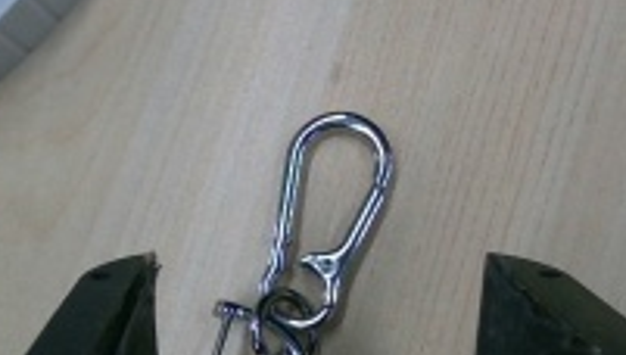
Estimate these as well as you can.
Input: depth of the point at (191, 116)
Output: The depth is 15.0 cm.
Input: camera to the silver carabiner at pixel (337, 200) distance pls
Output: Roughly 14.3 cm from the viewpoint.
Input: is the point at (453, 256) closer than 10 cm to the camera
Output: no
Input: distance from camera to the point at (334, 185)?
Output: 14.4 cm from the camera.
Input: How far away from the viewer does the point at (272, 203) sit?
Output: 14.5 cm.
